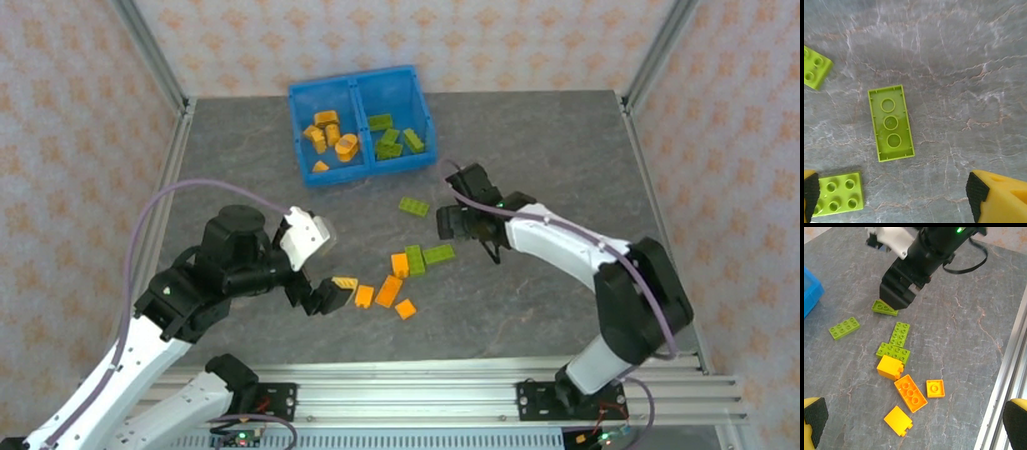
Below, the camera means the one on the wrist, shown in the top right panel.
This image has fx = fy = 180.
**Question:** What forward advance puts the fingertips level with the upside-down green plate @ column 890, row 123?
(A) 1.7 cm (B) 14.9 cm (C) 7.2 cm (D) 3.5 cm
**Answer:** C

